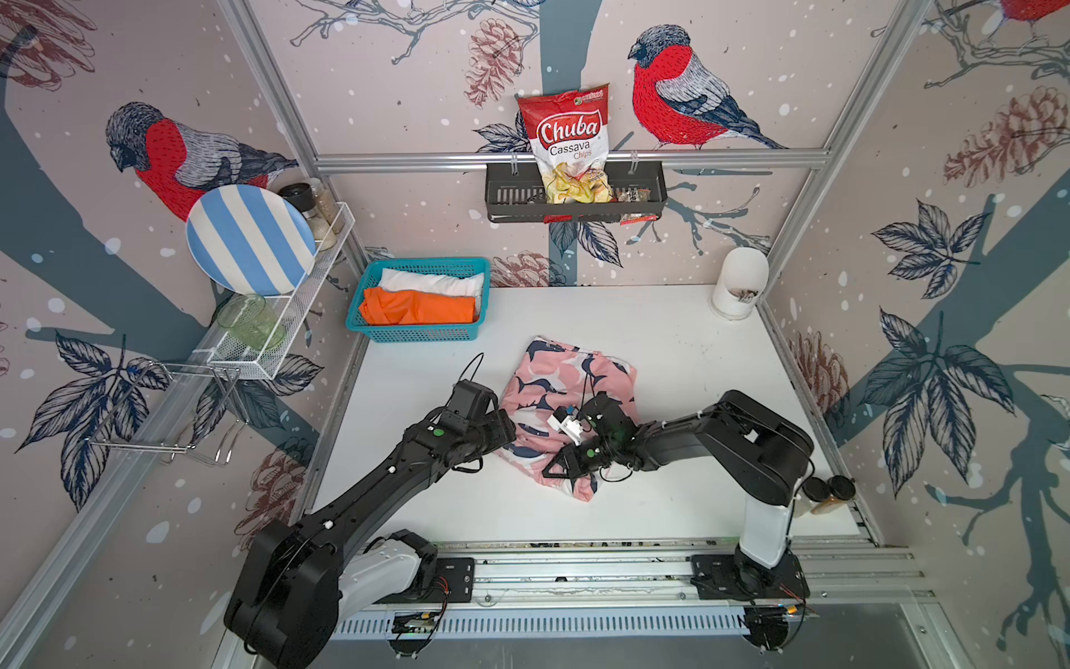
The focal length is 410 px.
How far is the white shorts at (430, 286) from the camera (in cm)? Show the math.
Edges: (378, 283), (482, 290)
Actual span: about 30.2 cm
Span in pixels = sqrt((482 - 378)^2 + (290 - 283)^2) = 104 px
Depth = focal length * actual span / span in pixels = 410 * 30.2 / 104 = 119.1 cm
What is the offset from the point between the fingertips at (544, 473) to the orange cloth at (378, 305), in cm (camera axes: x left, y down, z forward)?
44.6, -36.7, 21.5
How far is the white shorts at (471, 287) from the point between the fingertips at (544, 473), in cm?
54.3
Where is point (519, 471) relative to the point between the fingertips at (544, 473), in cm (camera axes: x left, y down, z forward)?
5.4, -0.1, 0.8
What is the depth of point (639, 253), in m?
1.219
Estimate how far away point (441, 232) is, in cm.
113.4
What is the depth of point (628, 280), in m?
1.261
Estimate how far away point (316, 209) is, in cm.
83.5
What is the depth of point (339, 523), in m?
0.450
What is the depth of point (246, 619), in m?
0.410
